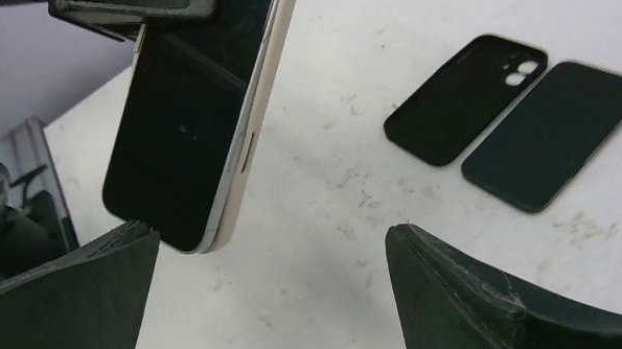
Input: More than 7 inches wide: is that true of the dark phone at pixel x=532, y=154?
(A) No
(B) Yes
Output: (A)
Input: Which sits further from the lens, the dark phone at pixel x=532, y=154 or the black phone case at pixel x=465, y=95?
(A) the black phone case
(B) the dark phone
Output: (A)
